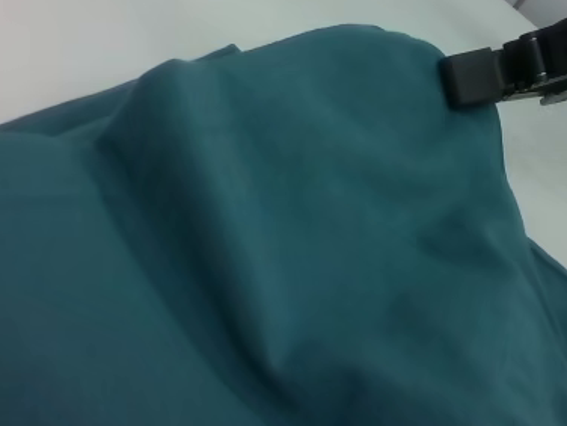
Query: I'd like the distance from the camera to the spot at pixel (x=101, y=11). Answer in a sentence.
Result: The spot at pixel (x=101, y=11) sits about 0.365 m away.
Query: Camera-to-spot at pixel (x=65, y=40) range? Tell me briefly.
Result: 0.336 m from the camera.
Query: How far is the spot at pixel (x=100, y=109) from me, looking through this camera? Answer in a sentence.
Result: It's about 0.302 m away.
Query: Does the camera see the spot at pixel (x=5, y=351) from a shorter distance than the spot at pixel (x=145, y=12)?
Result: Yes
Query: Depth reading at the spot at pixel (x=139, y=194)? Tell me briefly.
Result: Approximately 0.282 m.
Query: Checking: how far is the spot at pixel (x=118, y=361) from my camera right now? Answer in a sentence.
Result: I'd say 0.234 m.
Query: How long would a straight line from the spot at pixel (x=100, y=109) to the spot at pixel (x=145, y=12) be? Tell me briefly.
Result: approx 0.096 m
